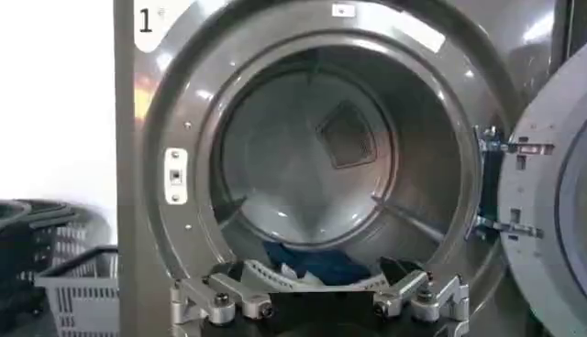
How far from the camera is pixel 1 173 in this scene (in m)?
0.39

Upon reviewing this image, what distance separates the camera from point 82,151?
1.323 feet

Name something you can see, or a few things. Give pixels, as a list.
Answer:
- clothes (316, 265)

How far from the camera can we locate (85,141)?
402mm

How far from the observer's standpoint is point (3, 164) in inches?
15.43
